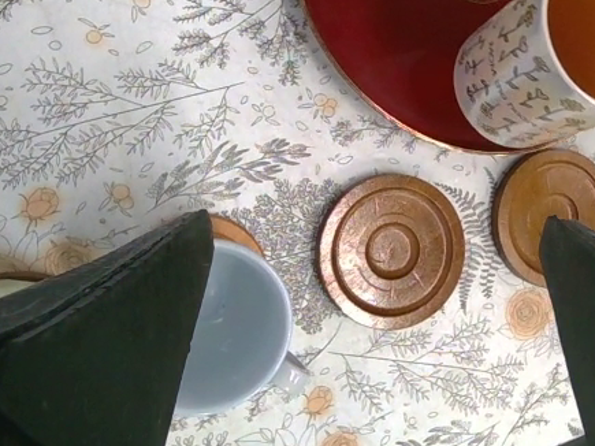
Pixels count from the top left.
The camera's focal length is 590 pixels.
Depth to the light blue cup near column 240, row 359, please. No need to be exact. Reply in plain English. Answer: From the lens, the light blue cup near column 240, row 359 is about 30 centimeters away.
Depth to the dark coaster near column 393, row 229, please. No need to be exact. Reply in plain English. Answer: From the lens, the dark coaster near column 393, row 229 is about 42 centimeters away.
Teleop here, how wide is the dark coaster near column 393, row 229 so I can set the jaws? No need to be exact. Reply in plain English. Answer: A gripper closing on the dark coaster near column 393, row 229 needs an opening of about 11 centimeters.
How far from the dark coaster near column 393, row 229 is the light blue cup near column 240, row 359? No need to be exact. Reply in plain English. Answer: A string stretched from the light blue cup near column 240, row 359 to the dark coaster near column 393, row 229 would measure 15 centimeters.
